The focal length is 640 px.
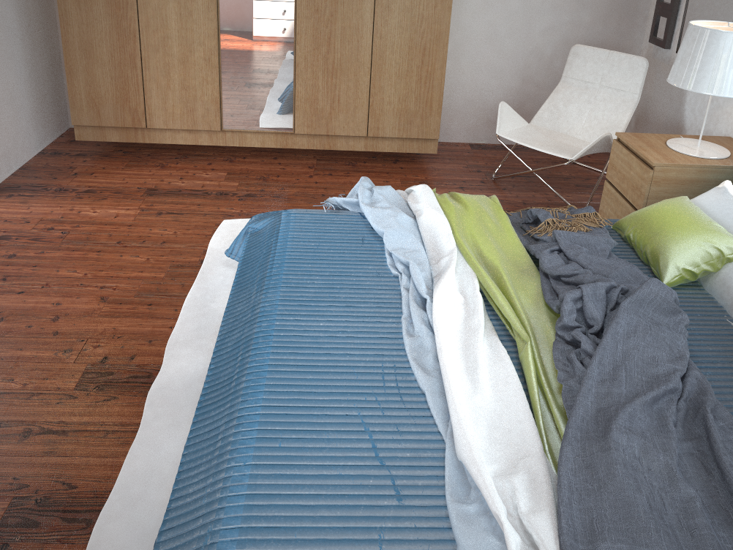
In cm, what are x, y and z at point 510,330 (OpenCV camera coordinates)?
(43, 16, 200)

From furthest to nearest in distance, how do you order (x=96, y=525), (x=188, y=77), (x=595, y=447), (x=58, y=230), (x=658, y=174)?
(x=188, y=77), (x=58, y=230), (x=658, y=174), (x=96, y=525), (x=595, y=447)

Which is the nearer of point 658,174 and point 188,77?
point 658,174

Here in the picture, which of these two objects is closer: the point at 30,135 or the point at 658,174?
the point at 658,174

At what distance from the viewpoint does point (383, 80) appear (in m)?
3.61

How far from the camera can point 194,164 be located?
12.6 ft

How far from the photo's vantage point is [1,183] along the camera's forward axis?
3.48 meters

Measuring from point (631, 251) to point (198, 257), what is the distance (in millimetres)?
1843

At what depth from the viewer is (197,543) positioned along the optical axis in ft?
4.69

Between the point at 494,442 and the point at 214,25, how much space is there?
9.12ft

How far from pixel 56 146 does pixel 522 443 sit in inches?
140

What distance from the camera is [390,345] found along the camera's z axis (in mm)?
1963

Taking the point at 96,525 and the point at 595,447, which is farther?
the point at 96,525

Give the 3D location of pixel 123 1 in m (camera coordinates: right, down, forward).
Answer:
(-1.35, -1.49, 3.32)

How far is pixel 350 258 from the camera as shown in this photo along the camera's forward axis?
7.82 feet

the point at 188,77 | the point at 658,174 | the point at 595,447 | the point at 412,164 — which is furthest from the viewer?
the point at 412,164

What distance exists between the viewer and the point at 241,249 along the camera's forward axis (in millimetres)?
2758

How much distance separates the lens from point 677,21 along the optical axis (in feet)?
12.1

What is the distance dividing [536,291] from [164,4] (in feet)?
8.44

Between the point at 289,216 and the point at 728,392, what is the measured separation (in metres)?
1.65

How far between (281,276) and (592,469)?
119cm

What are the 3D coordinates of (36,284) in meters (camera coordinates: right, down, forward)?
(-1.36, 0.03, 2.67)

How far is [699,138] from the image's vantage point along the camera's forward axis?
2.99m
